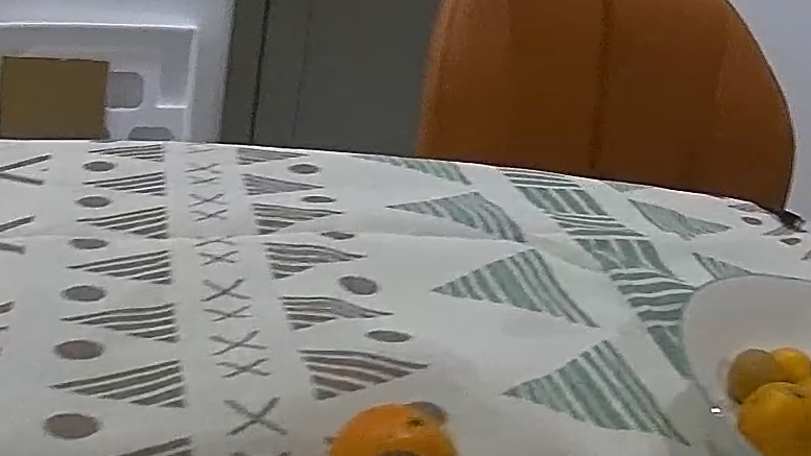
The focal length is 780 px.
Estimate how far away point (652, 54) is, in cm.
81.1
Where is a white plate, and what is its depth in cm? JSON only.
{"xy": [737, 313], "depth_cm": 34.8}
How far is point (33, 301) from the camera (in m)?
0.305
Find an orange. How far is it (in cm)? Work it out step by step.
Location: (378, 431)
Edges: (333, 436), (453, 443)
Span in the image = sqrt((453 - 333)^2 + (443 - 436)^2) = 120 px
True span ≈ 3.7 cm
Distance = focal length * true span / span in the image = 780 * 3.7 / 120 = 24.1 cm
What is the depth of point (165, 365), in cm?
28.1
